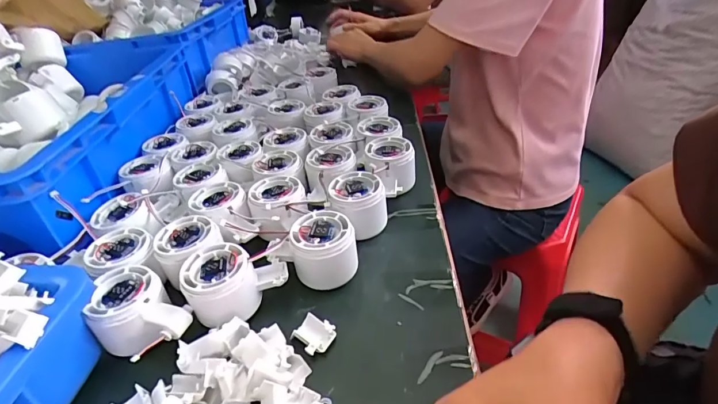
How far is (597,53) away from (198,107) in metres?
0.642

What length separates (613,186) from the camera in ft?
5.159

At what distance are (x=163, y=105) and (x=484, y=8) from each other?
0.504 meters

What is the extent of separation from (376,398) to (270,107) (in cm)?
45.3

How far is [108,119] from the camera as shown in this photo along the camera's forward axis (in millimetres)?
464

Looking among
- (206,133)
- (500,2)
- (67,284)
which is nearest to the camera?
(67,284)

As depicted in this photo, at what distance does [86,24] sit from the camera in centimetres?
81.8

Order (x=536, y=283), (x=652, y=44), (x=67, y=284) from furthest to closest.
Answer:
(x=652, y=44) → (x=536, y=283) → (x=67, y=284)

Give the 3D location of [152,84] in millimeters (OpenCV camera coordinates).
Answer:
(-281, -159, 564)

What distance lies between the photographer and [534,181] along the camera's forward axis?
2.504 ft

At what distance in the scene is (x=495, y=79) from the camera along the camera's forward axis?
2.351 ft

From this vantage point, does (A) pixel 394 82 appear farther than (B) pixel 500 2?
Yes

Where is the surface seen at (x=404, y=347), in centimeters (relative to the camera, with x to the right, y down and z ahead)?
(3.5, 11.3, 32.1)

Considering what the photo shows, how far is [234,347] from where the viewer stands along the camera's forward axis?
0.308 meters

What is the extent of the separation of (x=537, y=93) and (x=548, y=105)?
0.108ft

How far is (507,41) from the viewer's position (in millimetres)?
674

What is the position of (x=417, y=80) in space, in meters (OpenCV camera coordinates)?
(0.120, -0.251, 0.855)

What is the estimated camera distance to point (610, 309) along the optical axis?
0.236 m

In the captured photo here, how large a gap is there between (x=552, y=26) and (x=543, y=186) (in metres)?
0.279

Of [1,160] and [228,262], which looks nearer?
[228,262]

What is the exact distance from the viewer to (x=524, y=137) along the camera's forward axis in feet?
2.386

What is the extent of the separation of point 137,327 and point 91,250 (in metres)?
0.100

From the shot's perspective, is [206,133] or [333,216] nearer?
[333,216]
